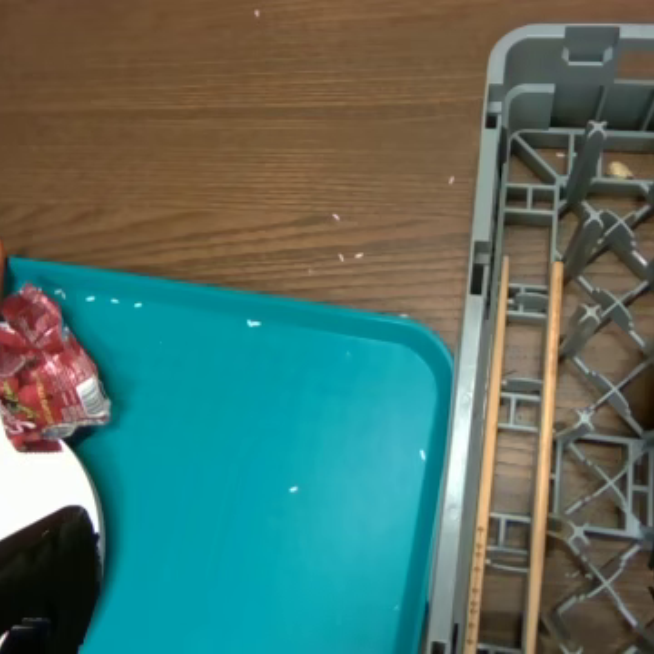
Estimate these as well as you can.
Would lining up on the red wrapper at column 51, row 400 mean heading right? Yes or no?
No

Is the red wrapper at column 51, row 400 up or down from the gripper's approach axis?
For pointing at the red wrapper at column 51, row 400, the required vertical shift in gripper coordinates is down.

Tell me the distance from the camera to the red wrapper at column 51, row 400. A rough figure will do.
In this image, the depth of the red wrapper at column 51, row 400 is roughly 399 mm.

